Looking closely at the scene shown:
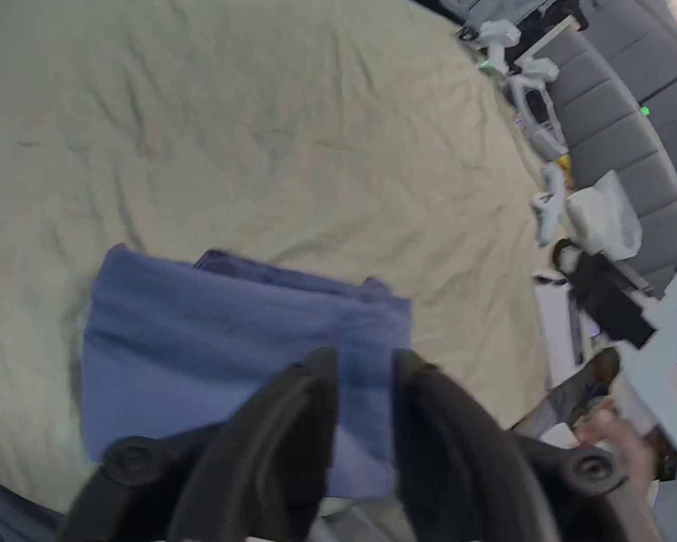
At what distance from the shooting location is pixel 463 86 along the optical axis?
50.9 centimetres

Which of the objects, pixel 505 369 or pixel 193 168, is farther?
pixel 505 369

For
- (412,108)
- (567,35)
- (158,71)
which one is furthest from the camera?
(567,35)

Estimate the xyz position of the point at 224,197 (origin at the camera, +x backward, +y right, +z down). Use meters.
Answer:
(-0.224, -0.098, -0.059)

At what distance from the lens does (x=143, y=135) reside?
0.654 feet

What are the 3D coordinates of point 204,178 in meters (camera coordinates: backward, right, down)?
(-0.219, -0.117, -0.075)

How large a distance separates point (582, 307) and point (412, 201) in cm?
21.8

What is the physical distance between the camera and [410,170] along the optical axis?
336 millimetres

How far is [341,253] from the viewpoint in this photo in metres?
0.260

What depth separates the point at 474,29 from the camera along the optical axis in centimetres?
62.2

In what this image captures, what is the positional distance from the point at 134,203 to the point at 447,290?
320mm

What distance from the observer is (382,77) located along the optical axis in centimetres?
37.3

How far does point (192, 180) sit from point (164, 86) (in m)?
0.122

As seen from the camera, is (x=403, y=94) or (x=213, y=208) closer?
(x=213, y=208)

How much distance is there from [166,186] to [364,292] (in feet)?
0.631

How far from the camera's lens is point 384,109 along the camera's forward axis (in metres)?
0.350

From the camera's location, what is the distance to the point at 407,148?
1.135 feet

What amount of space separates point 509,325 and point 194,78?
0.497 m

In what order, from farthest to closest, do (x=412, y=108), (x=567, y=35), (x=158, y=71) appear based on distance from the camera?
(x=567, y=35)
(x=412, y=108)
(x=158, y=71)

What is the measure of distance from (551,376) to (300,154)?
0.493 metres

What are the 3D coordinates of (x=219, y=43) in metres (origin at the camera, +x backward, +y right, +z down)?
(-0.256, -0.158, -0.270)

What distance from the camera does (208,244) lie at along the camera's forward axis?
20.9cm
